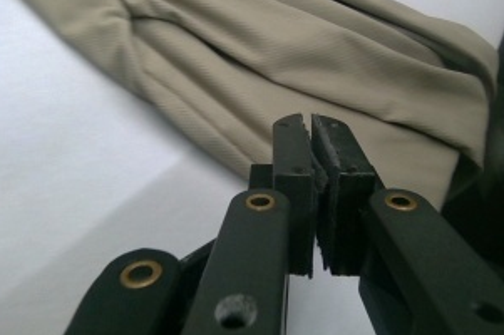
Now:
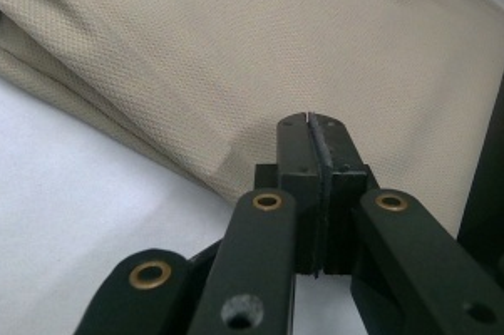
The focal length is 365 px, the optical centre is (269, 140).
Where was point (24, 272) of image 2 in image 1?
[97, 249]
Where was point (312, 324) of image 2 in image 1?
[314, 310]
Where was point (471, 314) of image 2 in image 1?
on the gripper
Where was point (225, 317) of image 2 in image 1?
on the gripper
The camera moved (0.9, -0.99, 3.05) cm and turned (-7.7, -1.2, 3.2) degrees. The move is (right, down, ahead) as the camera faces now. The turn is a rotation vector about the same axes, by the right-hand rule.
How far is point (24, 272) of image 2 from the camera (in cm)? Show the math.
Same point in image 1: (97, 249)
Lens distortion: small
Without the rotation = (97, 249) rotated by (7.7, 1.2, -3.2) degrees = (116, 205)
Parallax in x = 116 − 24 = 92 px
Pixels from centre = 116 − 269 = -153 px
Depth = (focal length × move right − pixels from centre × move ahead) / parallax = (365 × 0.9 − (-153) × 3.05) / 92 = (328.5 − (-466.65)) / 92 = 795.15 / 92 = 8.6 cm
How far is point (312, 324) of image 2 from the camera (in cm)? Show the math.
Same point in image 1: (314, 310)
Lens distortion: small
Without the rotation = (314, 310) rotated by (7.7, 1.2, -3.2) degrees = (327, 251)
Parallax in y = 251 − 324 = -73 px
Pixels from centre = 251 − 140 = 111 px
Depth = (focal length × move down − pixels from centre × move ahead) / parallax = (365 × (-0.99) − 111 × 3.05) / (-73) = (-361.35 − 338.55) / (-73) = -699.9 / (-73) = 9.6 cm
